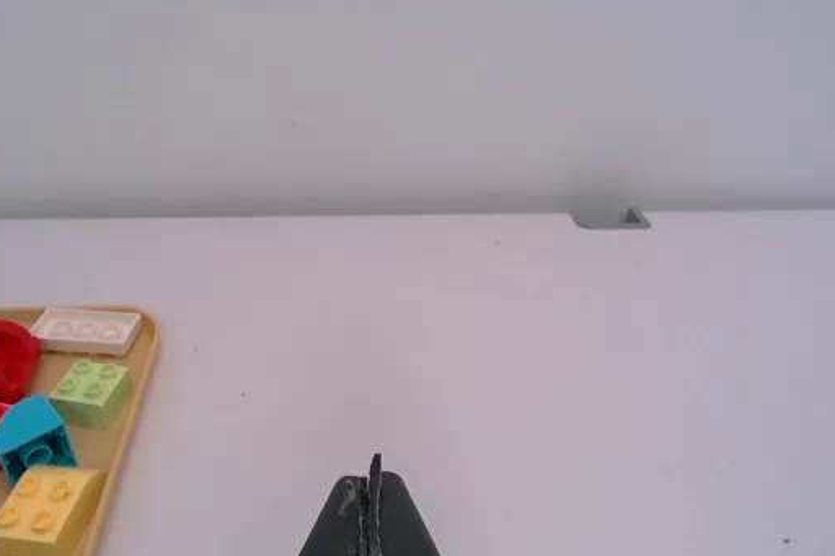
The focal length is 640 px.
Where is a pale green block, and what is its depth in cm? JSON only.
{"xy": [92, 395], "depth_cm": 34.6}
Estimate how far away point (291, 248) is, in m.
0.518
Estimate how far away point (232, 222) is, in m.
0.553
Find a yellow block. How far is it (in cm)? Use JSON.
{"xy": [38, 527], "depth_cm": 27.4}
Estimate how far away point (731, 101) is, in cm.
55.2
